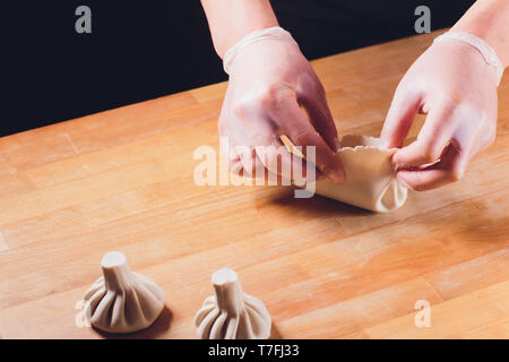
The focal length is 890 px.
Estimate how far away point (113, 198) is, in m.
0.904
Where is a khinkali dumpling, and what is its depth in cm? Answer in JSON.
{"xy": [365, 177], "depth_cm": 85.4}
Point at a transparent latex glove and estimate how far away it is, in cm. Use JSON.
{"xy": [446, 112], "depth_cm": 82.1}
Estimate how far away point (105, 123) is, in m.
1.026
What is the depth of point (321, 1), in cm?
117.7
